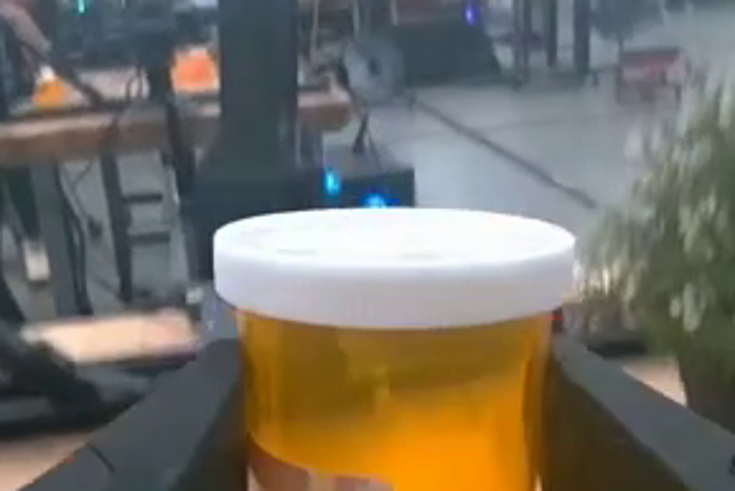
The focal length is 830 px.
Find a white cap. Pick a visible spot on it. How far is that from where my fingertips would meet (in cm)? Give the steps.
Where the fingertips would meet: pixel (396, 385), depth ≈ 10.9 cm
White cap: pixel (359, 265), depth ≈ 8.5 cm
Ahead = object depth − fingertip depth = 8.5 − 10.9 = -2.4 cm
Right of the fingertips ≈ -0.6 cm
Down from the fingertips ≈ -1.6 cm
Distance = √(ahead² + right² + down²) = √((-2.4)² + (-0.6)² + (-1.6)²) = 2.9 cm
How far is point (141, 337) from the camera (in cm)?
65.4
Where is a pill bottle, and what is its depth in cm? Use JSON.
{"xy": [395, 301], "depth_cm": 8.5}
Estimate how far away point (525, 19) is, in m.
4.527
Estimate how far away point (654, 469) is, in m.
0.073
